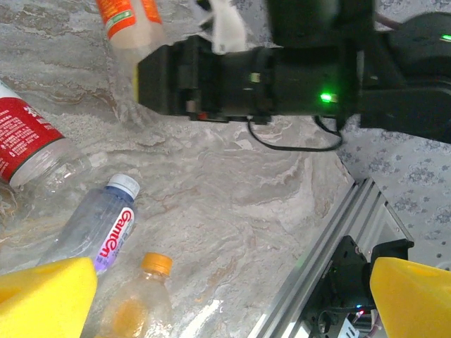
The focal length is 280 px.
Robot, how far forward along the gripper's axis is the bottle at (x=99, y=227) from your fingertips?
0.132 meters.
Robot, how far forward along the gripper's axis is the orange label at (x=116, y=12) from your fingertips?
0.234 meters.
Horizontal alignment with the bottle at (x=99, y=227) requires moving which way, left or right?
Left.
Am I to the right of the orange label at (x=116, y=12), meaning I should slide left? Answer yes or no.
Yes.
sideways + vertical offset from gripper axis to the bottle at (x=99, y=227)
Left: 0.120 meters and down: 0.083 meters.
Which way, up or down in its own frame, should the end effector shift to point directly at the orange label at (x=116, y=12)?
Up.
